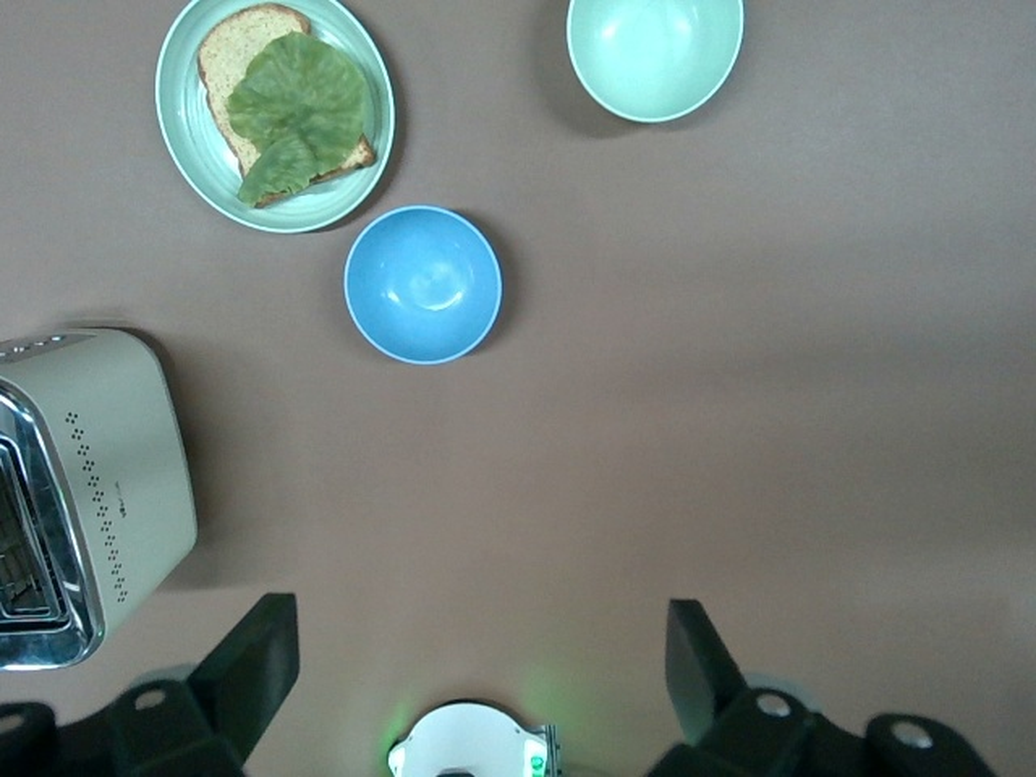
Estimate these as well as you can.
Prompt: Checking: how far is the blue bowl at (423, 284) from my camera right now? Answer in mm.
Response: 586 millimeters.

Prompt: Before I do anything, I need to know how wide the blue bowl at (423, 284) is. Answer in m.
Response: 0.136 meters.

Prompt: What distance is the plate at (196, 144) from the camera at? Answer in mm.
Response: 542 millimeters.

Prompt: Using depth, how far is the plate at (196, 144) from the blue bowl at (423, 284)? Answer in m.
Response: 0.227 meters.

